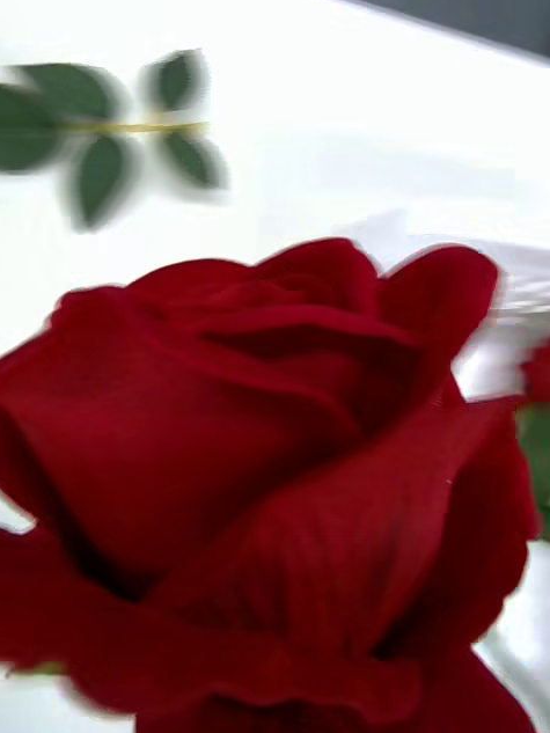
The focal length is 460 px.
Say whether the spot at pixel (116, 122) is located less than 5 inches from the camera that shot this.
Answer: No.
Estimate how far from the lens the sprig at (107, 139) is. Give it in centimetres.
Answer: 25.8 centimetres.
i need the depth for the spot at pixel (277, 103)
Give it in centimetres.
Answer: 29.4 centimetres.
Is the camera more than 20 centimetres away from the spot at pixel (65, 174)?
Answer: Yes.
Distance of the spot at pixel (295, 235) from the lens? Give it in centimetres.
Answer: 29.8 centimetres.
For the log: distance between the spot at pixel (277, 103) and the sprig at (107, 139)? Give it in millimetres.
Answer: 112 millimetres.
